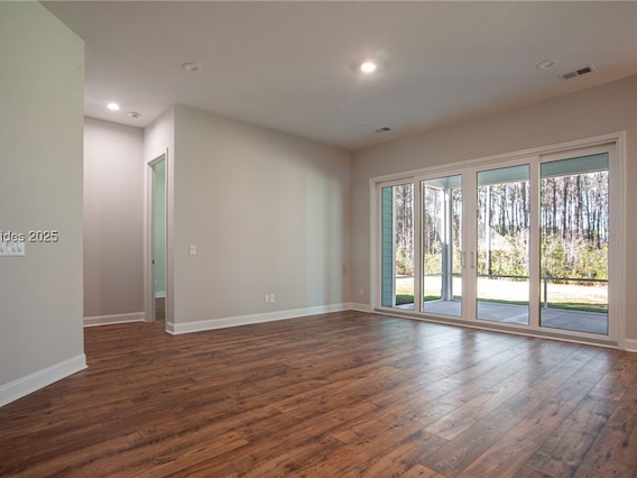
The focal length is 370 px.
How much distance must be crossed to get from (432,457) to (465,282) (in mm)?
3847

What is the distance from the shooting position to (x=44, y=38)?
302cm

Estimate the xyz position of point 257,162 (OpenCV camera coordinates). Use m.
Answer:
(-0.93, -1.18, 5.74)

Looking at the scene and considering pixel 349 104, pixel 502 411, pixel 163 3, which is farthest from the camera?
pixel 349 104

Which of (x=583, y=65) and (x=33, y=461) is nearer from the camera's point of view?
(x=33, y=461)

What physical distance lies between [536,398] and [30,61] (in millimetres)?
4540

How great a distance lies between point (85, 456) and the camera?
76.8 inches

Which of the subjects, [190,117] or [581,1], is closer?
[581,1]

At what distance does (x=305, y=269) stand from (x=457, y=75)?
3.71m

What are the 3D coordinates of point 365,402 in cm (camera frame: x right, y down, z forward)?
(33, 115, 261)

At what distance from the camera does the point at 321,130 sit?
19.6 ft

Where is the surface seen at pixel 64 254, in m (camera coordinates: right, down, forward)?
(-2.14, 0.13, 3.21)

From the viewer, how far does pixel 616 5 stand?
2.78 meters

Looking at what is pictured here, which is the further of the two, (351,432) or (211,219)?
(211,219)

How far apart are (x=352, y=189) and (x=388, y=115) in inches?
83.2

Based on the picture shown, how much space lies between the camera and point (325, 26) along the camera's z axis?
123 inches

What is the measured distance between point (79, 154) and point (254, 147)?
2662 millimetres

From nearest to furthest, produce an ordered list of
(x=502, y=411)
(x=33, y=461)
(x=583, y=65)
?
1. (x=33, y=461)
2. (x=502, y=411)
3. (x=583, y=65)

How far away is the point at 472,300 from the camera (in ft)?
17.4

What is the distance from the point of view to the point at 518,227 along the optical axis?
4945 millimetres

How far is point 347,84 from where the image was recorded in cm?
425

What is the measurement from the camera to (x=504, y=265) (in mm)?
5128

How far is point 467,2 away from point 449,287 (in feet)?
13.8
